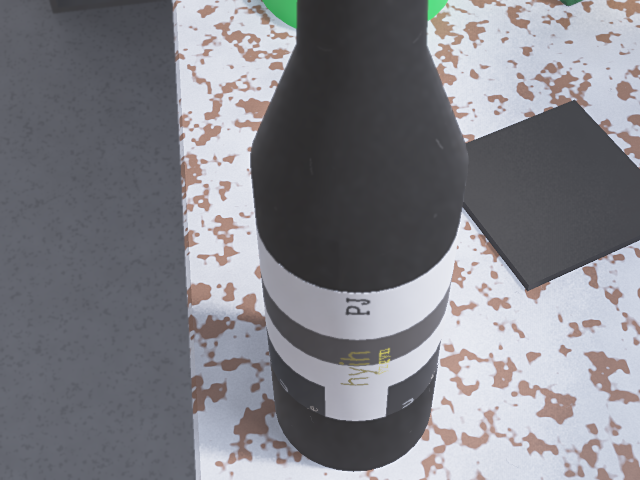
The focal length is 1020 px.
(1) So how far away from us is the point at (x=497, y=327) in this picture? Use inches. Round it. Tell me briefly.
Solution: Roughly 16 inches.
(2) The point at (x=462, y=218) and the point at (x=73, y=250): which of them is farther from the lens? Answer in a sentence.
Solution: The point at (x=73, y=250) is farther.
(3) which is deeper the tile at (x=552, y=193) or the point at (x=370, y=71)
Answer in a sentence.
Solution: The tile at (x=552, y=193) sits farther back.
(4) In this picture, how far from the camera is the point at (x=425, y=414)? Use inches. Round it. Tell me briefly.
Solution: Somewhere near 14 inches.
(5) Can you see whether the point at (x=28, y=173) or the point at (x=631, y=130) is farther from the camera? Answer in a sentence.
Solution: It would be the point at (x=28, y=173).
